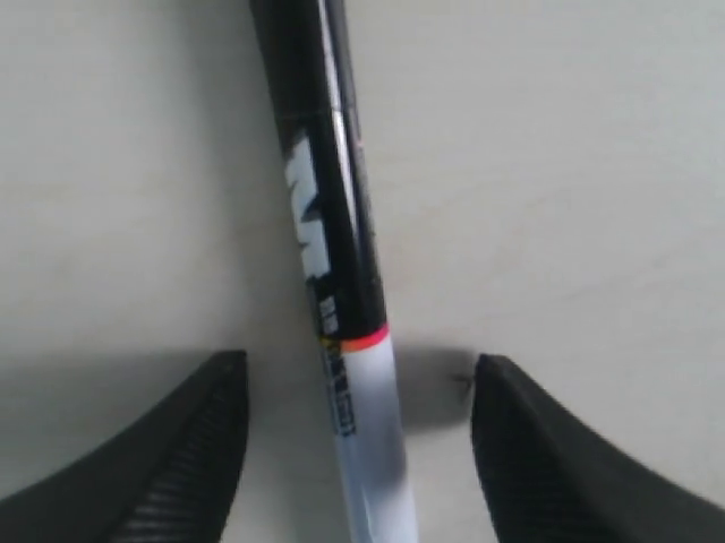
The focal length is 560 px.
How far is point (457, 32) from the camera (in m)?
0.100
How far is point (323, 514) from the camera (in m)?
0.133
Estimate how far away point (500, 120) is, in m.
0.106
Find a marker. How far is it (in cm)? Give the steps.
Location: (341, 260)
Edge pixels: (304, 277), (376, 263)
Span in pixels = √((376 - 304)² + (277 - 263)²) = 73 px
Actual span ≈ 1.3 cm
Distance = focal length · actual span / span in pixels = 560 · 1.3 / 73 = 10.0 cm
